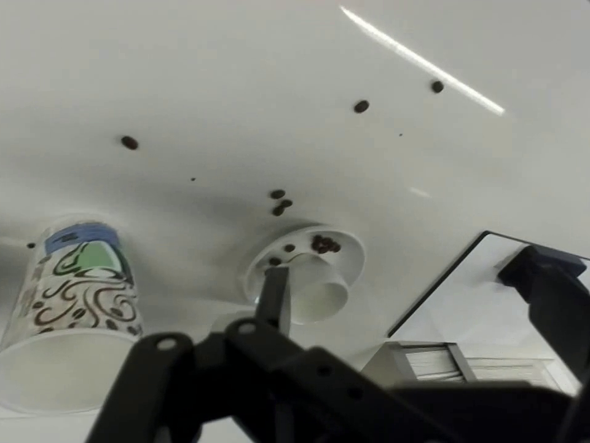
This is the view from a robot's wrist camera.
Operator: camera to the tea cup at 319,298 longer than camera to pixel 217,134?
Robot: Yes
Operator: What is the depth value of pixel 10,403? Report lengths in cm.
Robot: 28.5 cm
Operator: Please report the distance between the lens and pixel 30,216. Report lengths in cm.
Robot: 32.7 cm
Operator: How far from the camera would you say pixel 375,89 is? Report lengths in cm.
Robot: 32.8 cm
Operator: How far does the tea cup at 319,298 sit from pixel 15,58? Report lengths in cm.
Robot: 30.7 cm
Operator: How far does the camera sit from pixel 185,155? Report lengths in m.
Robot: 0.325 m
